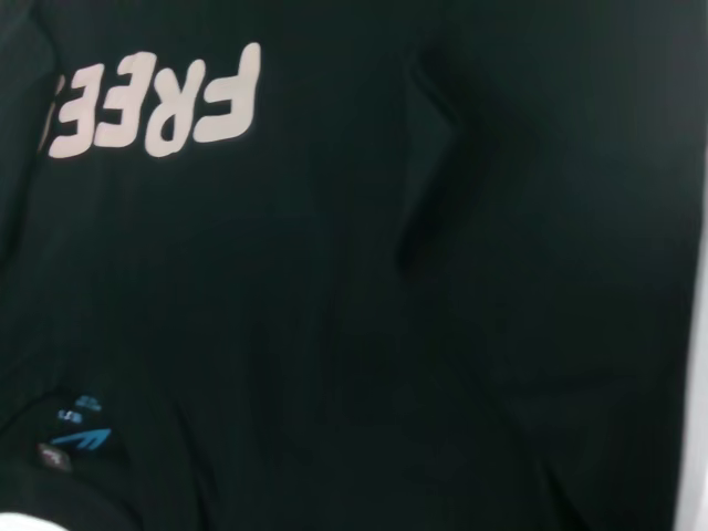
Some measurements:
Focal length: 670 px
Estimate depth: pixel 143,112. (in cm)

35.1

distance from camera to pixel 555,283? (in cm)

21.8

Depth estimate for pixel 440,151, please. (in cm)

25.1

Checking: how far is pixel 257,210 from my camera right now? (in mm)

293

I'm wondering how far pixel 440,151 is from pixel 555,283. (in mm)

68

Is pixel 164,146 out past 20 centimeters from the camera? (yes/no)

Yes

